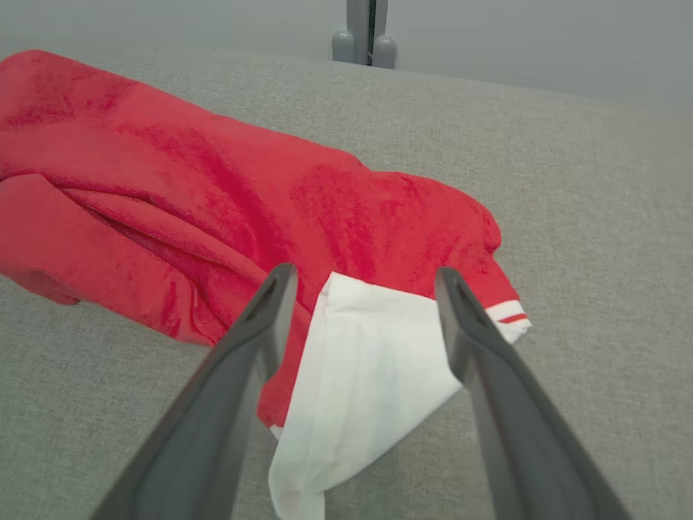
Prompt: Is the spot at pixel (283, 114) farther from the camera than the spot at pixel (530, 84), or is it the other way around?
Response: spot at pixel (530, 84)

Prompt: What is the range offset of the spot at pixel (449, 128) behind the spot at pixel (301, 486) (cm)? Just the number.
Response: 12.8

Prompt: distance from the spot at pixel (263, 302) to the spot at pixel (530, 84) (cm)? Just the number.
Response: 64.9

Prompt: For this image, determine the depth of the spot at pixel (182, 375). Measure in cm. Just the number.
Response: 19.4

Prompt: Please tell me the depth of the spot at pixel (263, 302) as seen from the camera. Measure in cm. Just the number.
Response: 9.3

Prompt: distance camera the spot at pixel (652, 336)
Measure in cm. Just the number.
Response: 20.0

